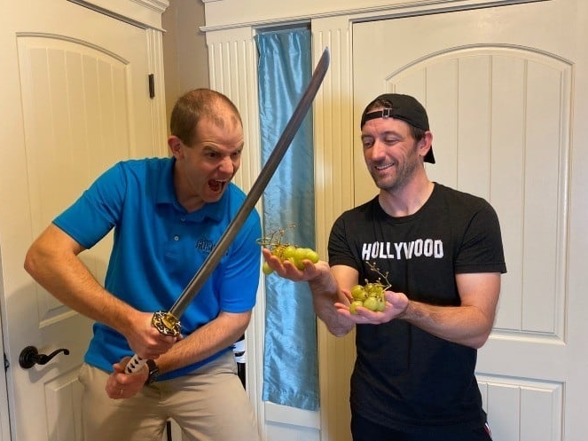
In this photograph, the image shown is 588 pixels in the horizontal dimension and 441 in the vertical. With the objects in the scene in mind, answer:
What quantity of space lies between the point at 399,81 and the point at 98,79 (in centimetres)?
106

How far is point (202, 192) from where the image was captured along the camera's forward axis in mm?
1361

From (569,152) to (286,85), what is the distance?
1.03 meters

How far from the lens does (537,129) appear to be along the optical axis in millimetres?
1687

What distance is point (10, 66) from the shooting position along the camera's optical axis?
4.71 feet

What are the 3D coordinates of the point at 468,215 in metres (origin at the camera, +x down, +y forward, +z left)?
(-0.01, 1.35, -0.46)

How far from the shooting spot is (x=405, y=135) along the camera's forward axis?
1374mm

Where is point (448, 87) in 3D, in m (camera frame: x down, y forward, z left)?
(-0.46, 1.77, -0.54)

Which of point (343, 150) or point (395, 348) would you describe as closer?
point (395, 348)

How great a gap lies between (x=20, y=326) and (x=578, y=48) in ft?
6.23

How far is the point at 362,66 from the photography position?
6.14ft

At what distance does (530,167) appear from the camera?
170 cm

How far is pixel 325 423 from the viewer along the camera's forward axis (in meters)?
2.05

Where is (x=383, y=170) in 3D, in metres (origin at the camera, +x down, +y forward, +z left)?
(-0.13, 1.37, -0.24)

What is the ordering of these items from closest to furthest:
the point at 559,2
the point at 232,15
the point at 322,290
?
1. the point at 322,290
2. the point at 559,2
3. the point at 232,15

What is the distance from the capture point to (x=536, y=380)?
177 cm

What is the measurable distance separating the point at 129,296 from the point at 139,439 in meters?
0.42

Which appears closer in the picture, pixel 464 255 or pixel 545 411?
pixel 464 255

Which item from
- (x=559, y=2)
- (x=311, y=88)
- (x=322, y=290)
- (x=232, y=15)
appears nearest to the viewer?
(x=311, y=88)

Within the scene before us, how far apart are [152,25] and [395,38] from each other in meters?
0.94

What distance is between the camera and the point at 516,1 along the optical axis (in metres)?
1.66

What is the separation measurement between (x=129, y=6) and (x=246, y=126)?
1.99 ft
